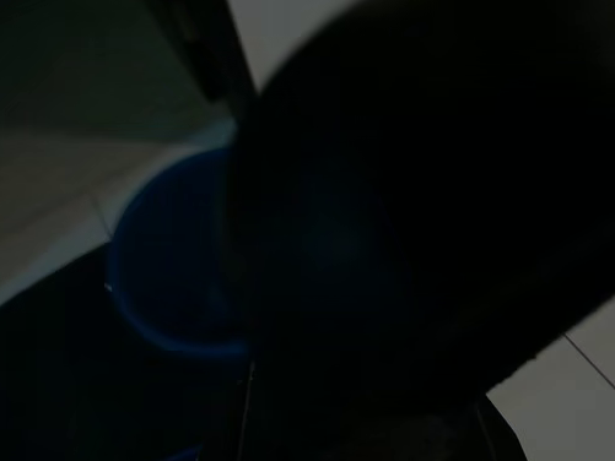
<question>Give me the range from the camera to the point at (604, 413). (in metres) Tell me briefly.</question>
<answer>Measured from the camera, the point at (604, 413) is 0.678 metres away.</answer>
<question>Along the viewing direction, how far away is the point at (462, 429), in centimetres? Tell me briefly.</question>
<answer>From where the picture was taken, the point at (462, 429) is about 6.5 centimetres away.</answer>
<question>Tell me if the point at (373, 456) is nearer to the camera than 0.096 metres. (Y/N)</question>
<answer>Y</answer>
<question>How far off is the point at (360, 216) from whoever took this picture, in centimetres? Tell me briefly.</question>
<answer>The depth of the point at (360, 216) is 5.4 centimetres.</answer>
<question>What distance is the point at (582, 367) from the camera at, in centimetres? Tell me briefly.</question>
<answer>The z-distance from the camera to the point at (582, 367) is 71.1 centimetres.</answer>
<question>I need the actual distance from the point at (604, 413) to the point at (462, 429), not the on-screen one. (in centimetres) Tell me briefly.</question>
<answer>Taking depth into account, the point at (604, 413) and the point at (462, 429) are 76.3 centimetres apart.</answer>
